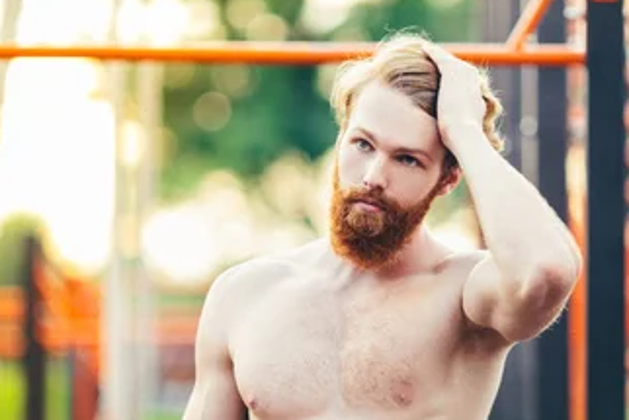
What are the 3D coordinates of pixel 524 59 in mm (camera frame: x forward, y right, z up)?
(6172, 449, 322)

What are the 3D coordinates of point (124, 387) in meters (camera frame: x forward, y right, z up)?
(11.09, -0.73, -0.68)

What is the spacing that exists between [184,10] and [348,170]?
27297 mm

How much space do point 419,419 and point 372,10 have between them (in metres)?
26.6

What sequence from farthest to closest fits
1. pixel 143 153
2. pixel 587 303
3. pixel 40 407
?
pixel 143 153 → pixel 40 407 → pixel 587 303

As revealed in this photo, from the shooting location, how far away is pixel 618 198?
222 inches

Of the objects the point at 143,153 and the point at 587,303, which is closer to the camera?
the point at 587,303

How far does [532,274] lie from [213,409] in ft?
2.75

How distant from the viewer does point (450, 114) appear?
4.56m

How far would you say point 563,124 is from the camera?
7.34m

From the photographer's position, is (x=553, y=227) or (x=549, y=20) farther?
(x=549, y=20)

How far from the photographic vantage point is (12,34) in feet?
24.2

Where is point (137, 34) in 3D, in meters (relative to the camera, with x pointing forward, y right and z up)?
(24.75, -1.51, 1.51)

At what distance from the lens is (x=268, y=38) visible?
103 ft

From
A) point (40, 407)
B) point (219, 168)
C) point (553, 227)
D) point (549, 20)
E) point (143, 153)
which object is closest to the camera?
point (553, 227)

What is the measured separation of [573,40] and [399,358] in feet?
17.8

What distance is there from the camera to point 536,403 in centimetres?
741

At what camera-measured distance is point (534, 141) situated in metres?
7.53

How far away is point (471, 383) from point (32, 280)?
741 cm

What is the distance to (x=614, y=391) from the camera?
18.5ft

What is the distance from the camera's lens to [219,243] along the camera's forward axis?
1272 inches

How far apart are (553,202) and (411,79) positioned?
2.82 m

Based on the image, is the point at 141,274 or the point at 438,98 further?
the point at 141,274
